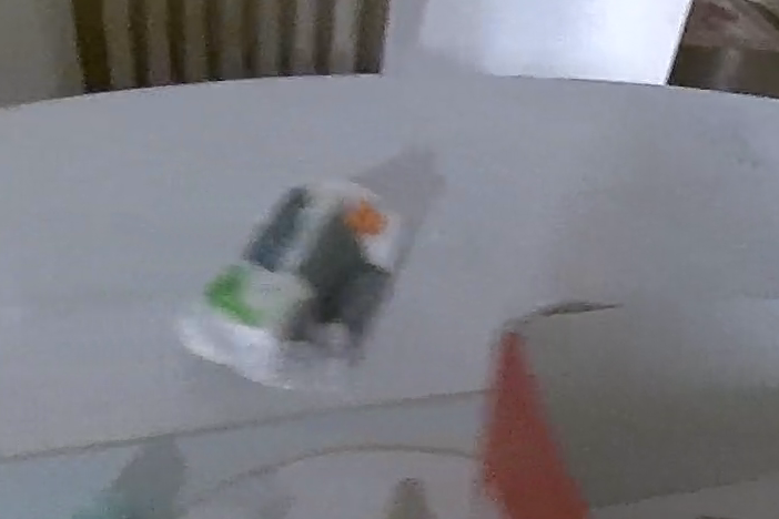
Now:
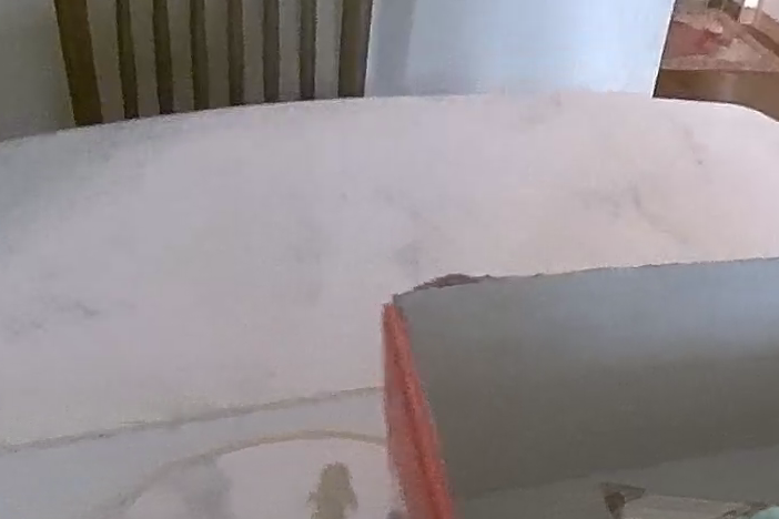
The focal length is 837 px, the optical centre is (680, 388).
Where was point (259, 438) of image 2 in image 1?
[324, 449]
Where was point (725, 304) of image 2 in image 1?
out of view
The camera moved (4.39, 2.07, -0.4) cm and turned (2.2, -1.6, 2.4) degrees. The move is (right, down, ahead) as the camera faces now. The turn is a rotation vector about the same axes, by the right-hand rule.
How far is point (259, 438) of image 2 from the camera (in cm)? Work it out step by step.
In image 1: (324, 449)
Lens distortion: too large to triangulate
Depth by eye ≈ 31.3 cm
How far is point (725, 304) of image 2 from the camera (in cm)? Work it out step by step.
In image 1: out of view, so can't triangulate
Depth by eye ≈ 31.4 cm
